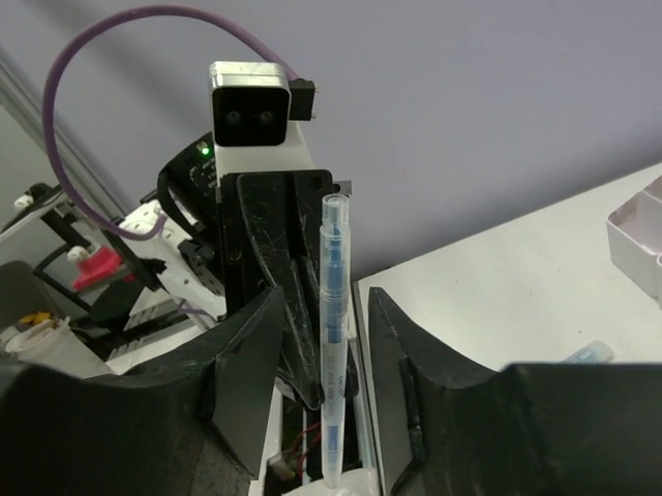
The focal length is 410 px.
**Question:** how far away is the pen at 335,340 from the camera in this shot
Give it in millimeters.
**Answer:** roughly 153 millimeters

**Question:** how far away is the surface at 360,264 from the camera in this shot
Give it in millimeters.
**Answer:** roughly 788 millimeters

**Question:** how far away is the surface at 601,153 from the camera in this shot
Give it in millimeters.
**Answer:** roughly 700 millimeters

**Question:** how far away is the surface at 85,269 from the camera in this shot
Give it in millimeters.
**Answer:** roughly 1307 millimeters

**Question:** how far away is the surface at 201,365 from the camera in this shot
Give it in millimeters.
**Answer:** roughly 76 millimeters

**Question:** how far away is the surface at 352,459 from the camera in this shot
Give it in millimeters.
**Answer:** roughly 476 millimeters

